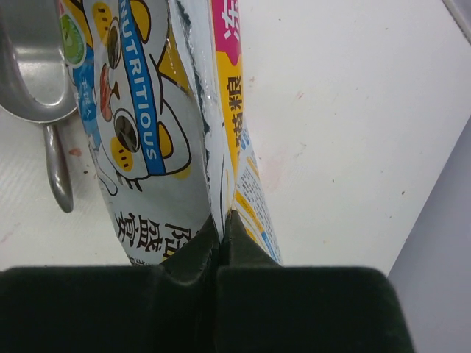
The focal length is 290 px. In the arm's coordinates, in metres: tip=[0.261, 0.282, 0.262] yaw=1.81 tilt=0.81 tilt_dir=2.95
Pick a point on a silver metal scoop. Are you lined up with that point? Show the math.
Silver metal scoop: at (37, 93)
Spot straight below the gripper: (156, 168)
Offset right in the picture ≈ -0.122 m
Offset up in the picture ≈ 0.088 m
Picture right, in the arm's axes = (cos(yaw), sin(yaw)) = (cos(1.81), sin(1.81)) = (-0.237, 0.972)
Picture up, in the arm's axes = (-sin(yaw), cos(yaw)) = (-0.972, -0.237)
Move = offset right × picture right + offset up × picture up = -0.122 × (-0.237, 0.972) + 0.088 × (-0.972, -0.237) = (-0.057, -0.139) m
New position = tip + move = (0.261, 0.282) + (-0.057, -0.139) = (0.204, 0.143) m
Distance to move = √((-0.057)² + (-0.139)²) = 0.150 m
Lined up (within 0.02 m)? 0.150 ≥ 0.02, so no
